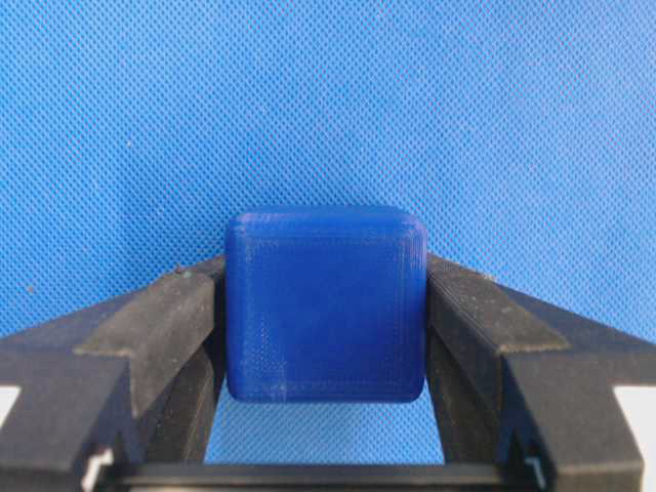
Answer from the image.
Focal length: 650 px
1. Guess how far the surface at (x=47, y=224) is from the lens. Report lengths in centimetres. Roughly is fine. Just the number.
17
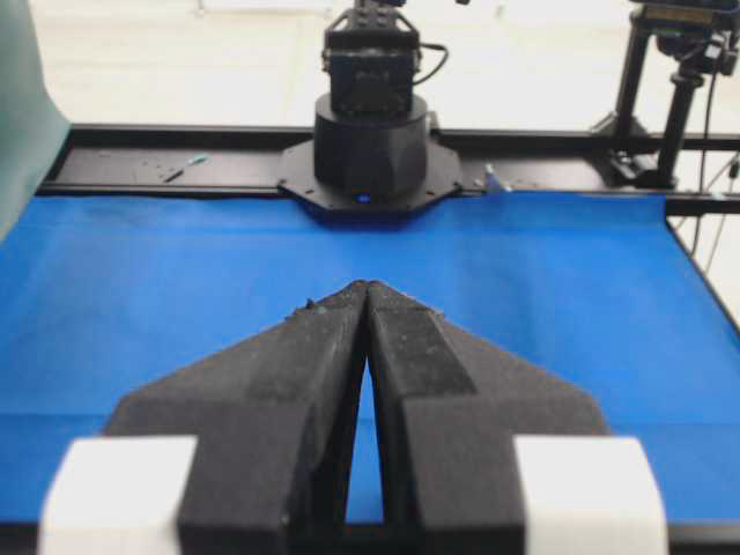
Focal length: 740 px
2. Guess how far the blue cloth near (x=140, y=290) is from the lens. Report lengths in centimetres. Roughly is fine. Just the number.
66
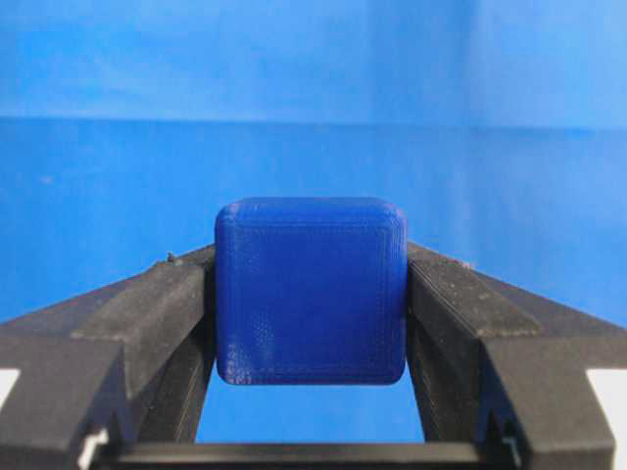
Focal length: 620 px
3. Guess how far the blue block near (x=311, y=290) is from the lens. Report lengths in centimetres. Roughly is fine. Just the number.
14
